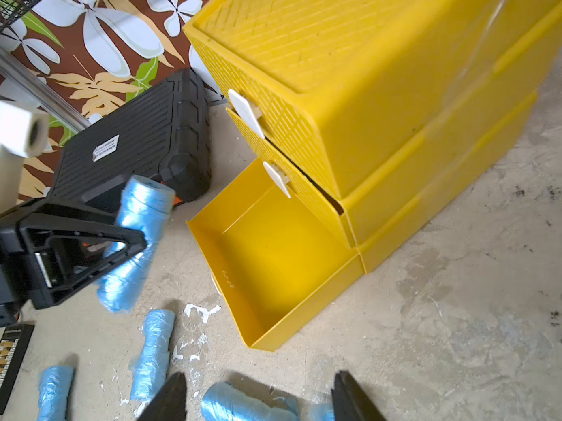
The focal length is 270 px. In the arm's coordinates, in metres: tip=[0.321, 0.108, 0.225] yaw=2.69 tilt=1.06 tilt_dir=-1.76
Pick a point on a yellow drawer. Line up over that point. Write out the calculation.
Yellow drawer: at (349, 64)
Going straight down, the gripper lands at: (353, 400)
Gap right in the image ≈ 0.052 m
Gap up in the image ≈ 0.123 m
Image right, in the arm's axes = (cos(yaw), sin(yaw)) = (cos(2.69), sin(2.69)) = (-0.900, 0.436)
Image up, in the arm's axes = (-sin(yaw), cos(yaw)) = (-0.436, -0.900)
Move = gap right · image right + gap up · image up = 0.052 · (-0.900, 0.436) + 0.123 · (-0.436, -0.900) = (-0.100, -0.088) m
Goal = tip + move = (0.321, 0.108) + (-0.100, -0.088) = (0.221, 0.020) m
Length of the move = √((-0.100)² + (-0.088)²) = 0.133 m
Already lined up (within 0.02 m)? 0.133 ≥ 0.02, so no
